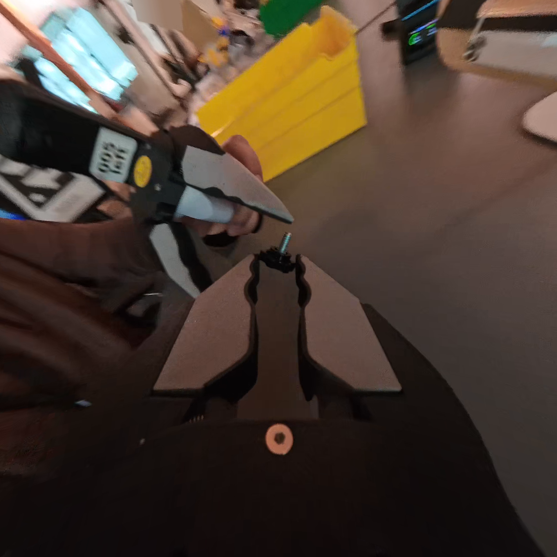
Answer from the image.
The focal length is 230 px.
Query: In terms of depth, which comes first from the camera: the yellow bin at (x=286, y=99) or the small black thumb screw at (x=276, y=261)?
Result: the small black thumb screw
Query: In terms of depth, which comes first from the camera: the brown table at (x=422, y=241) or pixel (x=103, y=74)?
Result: the brown table at (x=422, y=241)
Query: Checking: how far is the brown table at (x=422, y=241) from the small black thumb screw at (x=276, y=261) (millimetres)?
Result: roughly 141 mm
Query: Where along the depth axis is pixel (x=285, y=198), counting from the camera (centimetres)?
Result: roughly 33.6 cm
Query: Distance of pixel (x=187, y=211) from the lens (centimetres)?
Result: roughly 20.3 cm
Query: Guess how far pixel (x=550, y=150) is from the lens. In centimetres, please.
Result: roughly 18.4 cm
